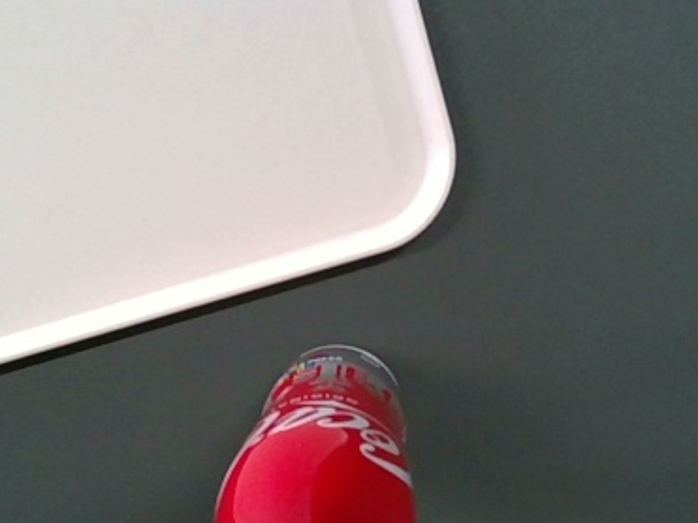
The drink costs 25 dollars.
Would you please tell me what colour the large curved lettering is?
The large curved lettering is white.
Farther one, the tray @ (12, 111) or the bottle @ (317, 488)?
tray
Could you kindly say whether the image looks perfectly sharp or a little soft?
The image looks a little soft, with some fine grain.
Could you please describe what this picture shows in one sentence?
A red Coca-Cola drink container stands on a dark surface near the rounded corner of a pale tray.
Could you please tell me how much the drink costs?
The drink costs 25 dollars.
